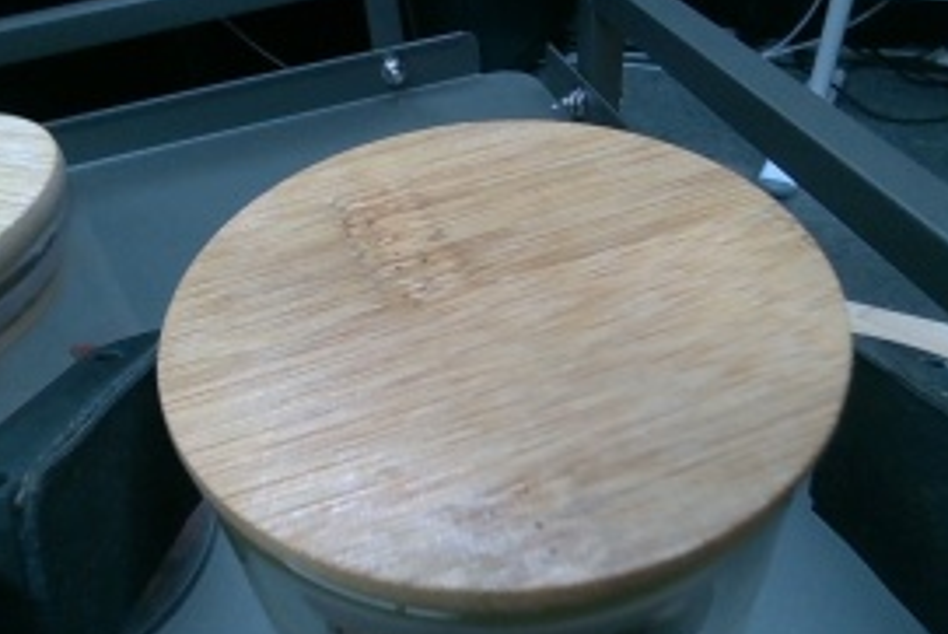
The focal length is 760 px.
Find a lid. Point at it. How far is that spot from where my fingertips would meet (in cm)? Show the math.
Where the fingertips would meet: pixel (499, 373), depth ≈ 11.2 cm
Lid: pixel (505, 352), depth ≈ 7.0 cm
Forward = object depth − fingertip depth = 7.0 − 11.2 = -4.2 cm
Right of the fingertips ≈ -0.3 cm
Down from the fingertips ≈ -0.5 cm
Total distance = √(forward² + right² + down²) = √((-4.2)² + (-0.3)² + (-0.5)²) = 4.2 cm
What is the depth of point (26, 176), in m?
0.109
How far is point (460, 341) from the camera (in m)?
0.072
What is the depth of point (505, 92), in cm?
29.8
